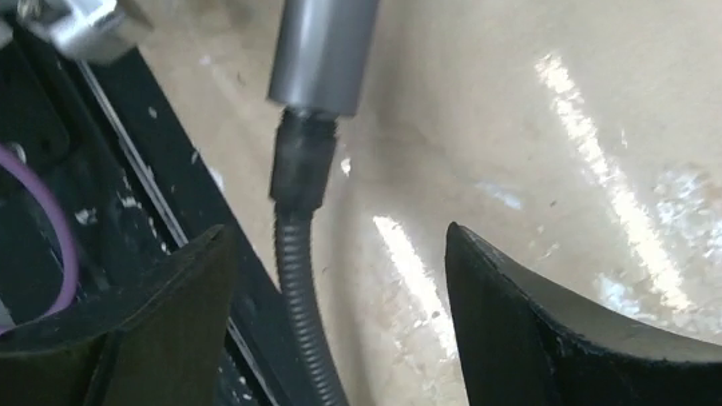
Which side would I find the hose at (306, 339) on relative to my fingers, left or right?

left

